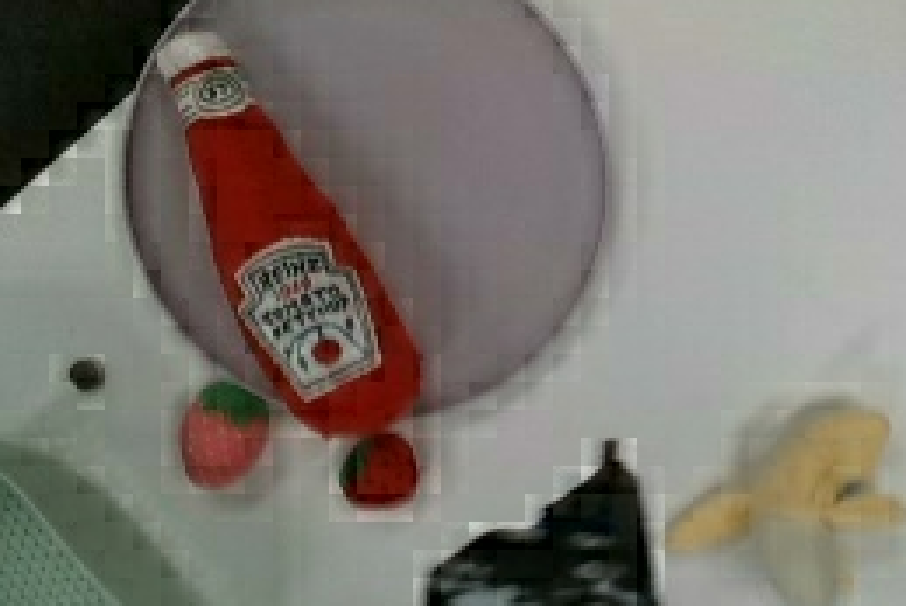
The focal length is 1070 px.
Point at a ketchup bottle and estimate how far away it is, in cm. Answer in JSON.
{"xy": [288, 264], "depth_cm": 50.1}
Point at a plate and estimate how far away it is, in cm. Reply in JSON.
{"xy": [404, 134], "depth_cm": 55.2}
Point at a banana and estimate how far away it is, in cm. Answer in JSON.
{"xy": [806, 492], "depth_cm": 56.9}
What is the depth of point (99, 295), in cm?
55.6
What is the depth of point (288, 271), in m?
0.501
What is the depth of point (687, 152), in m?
0.566
